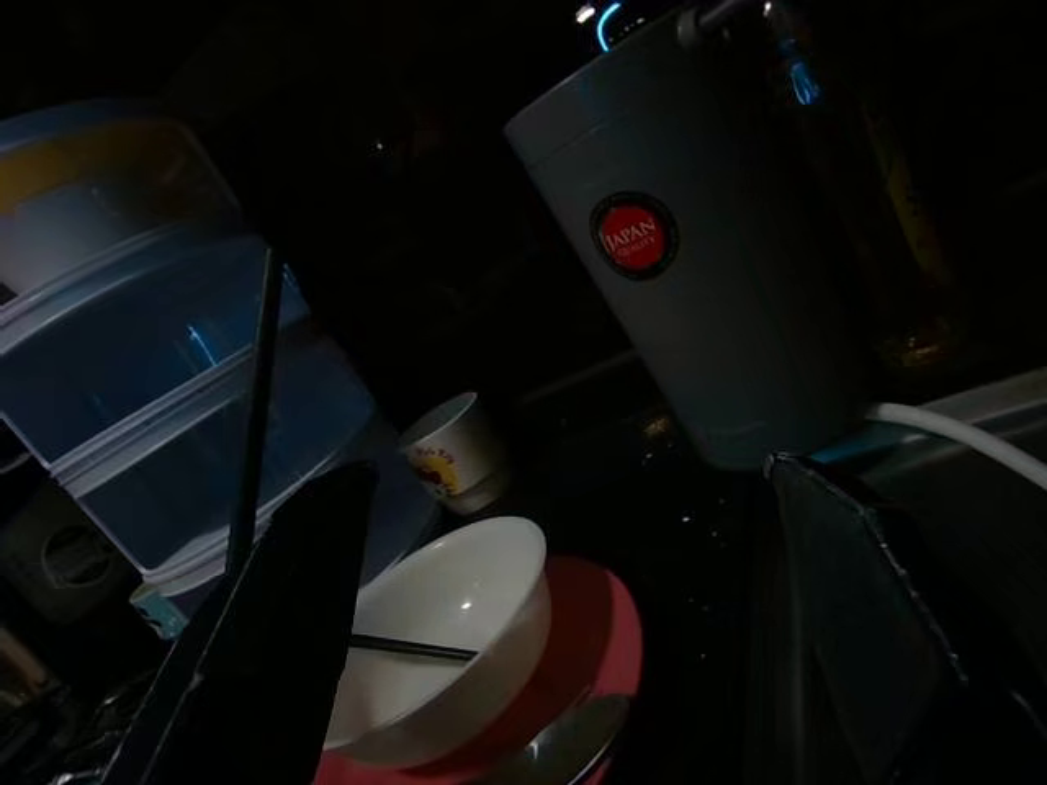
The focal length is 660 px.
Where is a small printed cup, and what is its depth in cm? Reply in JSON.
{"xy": [455, 457], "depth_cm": 54.0}
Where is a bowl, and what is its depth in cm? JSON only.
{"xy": [470, 589], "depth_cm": 38.5}
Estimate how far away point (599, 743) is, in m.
0.240
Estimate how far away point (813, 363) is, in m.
0.353
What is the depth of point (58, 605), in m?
0.657
